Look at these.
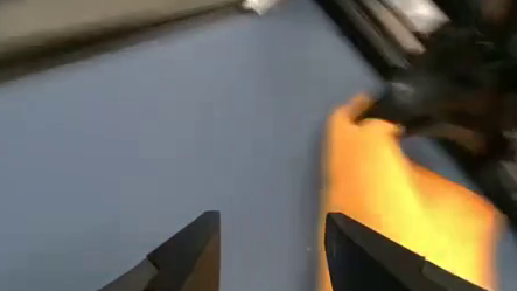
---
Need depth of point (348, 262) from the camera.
0.085m
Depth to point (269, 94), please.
0.261m
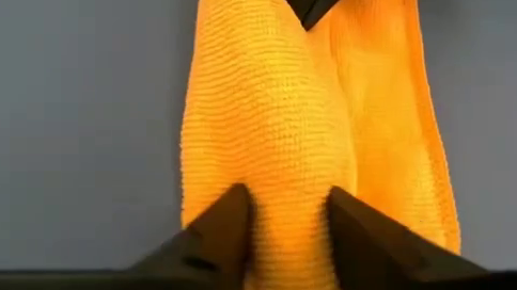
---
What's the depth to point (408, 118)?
0.132m
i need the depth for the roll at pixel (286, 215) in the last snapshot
0.093m
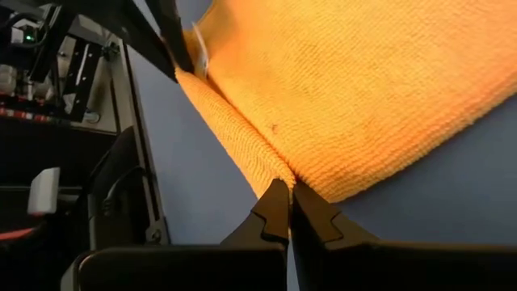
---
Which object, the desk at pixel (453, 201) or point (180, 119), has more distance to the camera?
point (180, 119)
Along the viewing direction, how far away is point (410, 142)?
0.093m
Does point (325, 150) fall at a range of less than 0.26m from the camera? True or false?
true
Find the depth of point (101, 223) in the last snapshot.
0.156m
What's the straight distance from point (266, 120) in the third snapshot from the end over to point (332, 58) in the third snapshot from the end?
0.110m
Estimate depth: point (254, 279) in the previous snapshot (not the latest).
0.095m
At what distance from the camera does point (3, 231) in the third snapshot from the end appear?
0.122m
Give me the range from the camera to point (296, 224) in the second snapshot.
0.092m
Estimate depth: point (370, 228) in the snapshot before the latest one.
0.075m
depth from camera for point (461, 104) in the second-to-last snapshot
0.160m
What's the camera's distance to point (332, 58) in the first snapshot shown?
0.322m
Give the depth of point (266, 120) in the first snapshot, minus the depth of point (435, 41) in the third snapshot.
0.152m
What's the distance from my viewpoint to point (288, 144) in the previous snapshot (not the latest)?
0.094m
